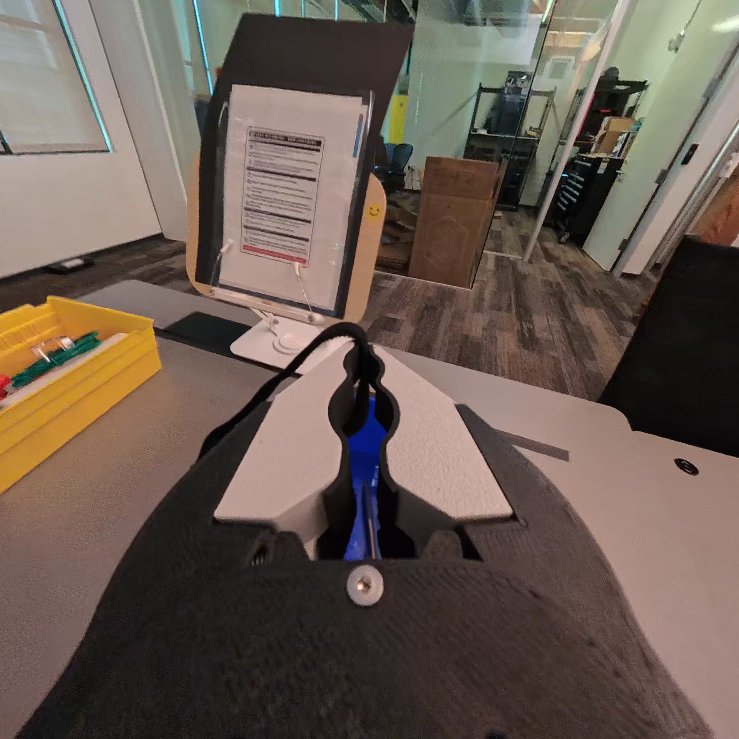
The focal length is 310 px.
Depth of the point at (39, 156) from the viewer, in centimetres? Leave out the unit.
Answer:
222.9
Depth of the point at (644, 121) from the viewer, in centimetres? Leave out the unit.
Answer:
340.6
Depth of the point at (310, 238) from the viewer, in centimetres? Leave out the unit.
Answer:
47.8
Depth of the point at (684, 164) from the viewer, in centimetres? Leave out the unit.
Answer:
277.2
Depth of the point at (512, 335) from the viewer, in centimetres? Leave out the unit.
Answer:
222.9
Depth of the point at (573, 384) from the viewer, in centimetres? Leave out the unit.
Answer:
181.4
